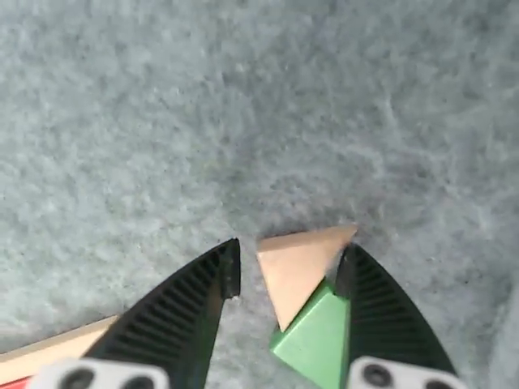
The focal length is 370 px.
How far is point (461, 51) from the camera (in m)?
0.110
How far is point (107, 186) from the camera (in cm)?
14.3
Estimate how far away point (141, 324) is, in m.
0.088
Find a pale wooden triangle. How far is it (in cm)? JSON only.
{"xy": [302, 257], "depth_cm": 12.7}
